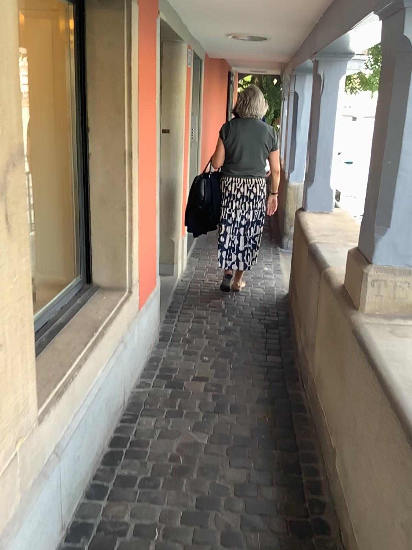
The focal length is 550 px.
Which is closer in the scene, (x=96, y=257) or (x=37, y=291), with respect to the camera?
(x=37, y=291)

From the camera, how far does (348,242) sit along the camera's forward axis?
123 inches

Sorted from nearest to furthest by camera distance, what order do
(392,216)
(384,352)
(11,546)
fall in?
(11,546), (384,352), (392,216)

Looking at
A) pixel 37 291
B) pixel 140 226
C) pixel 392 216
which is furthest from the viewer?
pixel 140 226

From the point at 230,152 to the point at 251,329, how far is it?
139cm

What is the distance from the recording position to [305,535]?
6.41 feet

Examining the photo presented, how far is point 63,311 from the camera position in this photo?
2422 mm

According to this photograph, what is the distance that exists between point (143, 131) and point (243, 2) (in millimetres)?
1097

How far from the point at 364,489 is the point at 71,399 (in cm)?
103

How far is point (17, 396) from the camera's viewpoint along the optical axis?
1479 mm

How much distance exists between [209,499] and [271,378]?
3.59 feet

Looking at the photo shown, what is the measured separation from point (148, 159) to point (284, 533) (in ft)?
6.53

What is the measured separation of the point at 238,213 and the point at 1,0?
123 inches

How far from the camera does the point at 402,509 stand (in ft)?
4.40

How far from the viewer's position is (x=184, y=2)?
3.39 m

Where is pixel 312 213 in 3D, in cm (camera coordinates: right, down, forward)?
(76, -43, 386)

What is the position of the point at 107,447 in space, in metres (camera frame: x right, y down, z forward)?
(-0.43, 0.75, 2.41)

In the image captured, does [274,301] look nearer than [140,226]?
No

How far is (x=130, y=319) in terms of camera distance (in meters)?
2.82

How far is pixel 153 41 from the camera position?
292cm

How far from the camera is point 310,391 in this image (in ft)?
9.59

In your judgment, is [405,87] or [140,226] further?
[140,226]

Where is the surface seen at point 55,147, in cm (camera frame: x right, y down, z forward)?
(-72, -61, 264)
